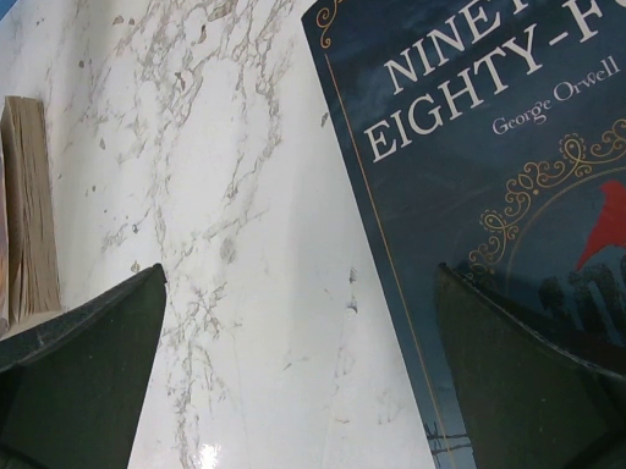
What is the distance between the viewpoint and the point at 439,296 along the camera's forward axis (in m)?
0.15

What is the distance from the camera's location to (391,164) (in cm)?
17.0

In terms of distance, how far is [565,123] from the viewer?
13.2cm

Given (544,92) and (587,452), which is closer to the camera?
(587,452)

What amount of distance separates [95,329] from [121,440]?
3.3cm

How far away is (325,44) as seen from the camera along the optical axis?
19.0cm

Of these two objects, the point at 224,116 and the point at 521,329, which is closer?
the point at 521,329

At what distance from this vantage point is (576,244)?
130 millimetres

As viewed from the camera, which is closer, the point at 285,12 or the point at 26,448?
the point at 26,448

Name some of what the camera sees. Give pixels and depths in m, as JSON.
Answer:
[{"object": "navy book", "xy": [528, 164], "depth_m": 0.139}]

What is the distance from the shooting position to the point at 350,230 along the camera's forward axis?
0.20 m

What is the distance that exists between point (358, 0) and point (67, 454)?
0.17 m

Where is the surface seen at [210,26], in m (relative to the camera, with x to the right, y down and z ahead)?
(-0.059, -0.121, 0.269)

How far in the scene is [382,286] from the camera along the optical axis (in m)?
0.17

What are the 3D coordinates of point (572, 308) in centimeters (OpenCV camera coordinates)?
(7.1, 2.0, 13.1)

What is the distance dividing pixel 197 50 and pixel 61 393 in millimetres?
236

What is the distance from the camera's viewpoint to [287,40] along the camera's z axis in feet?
0.75

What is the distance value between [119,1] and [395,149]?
0.28 meters
